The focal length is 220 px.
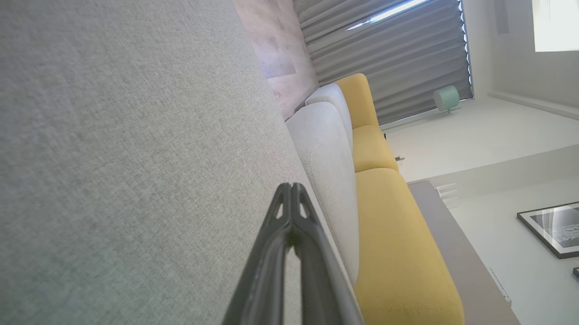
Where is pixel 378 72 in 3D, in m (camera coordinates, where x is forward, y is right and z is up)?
(3.203, 1.299, 1.464)

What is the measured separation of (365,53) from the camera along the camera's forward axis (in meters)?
3.135

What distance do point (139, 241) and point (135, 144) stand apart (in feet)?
0.179

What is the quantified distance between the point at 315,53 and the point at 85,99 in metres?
3.640

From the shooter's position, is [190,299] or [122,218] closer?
[122,218]

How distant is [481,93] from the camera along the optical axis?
3.007 meters

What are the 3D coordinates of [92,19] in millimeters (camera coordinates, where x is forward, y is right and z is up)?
(119, -113, 88)

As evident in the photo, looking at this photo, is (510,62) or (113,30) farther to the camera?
(510,62)

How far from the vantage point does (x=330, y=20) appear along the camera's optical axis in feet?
10.004

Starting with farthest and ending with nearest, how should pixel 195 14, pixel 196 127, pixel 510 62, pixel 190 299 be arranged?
pixel 510 62 > pixel 195 14 > pixel 196 127 > pixel 190 299

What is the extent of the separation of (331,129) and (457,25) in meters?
3.175

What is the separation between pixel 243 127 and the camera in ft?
0.771

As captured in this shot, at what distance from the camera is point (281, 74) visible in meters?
1.726

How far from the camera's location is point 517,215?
1.491 metres

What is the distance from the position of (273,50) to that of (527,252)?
2154 millimetres

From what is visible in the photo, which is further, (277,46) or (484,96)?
(484,96)

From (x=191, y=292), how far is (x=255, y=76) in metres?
0.280

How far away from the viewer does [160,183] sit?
0.134 metres

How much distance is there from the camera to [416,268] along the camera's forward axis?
0.833 metres

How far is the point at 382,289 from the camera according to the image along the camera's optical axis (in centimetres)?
80.5

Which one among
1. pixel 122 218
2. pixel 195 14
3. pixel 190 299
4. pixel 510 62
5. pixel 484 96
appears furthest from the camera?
pixel 484 96

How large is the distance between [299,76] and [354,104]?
2.603 ft

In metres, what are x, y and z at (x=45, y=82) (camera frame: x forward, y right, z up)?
(0.094, -0.111, 0.041)
